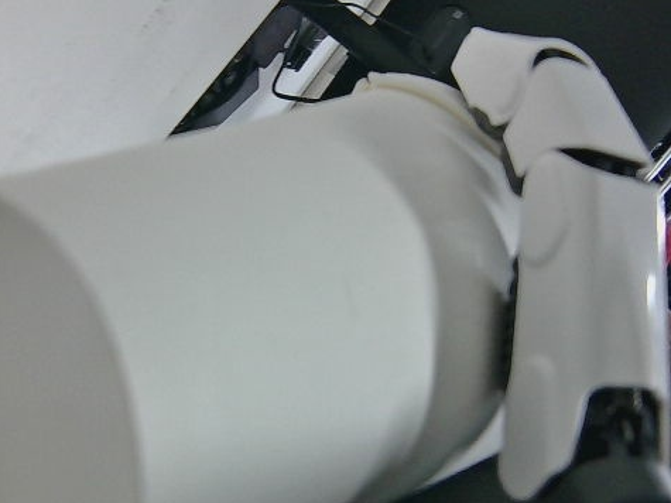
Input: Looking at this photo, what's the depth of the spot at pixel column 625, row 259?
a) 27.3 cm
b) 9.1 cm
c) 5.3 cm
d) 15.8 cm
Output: b) 9.1 cm
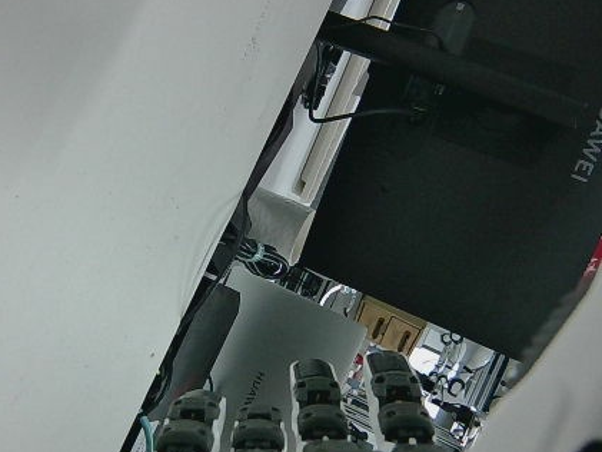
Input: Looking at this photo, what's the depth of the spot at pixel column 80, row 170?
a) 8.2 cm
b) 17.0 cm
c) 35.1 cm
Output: c) 35.1 cm
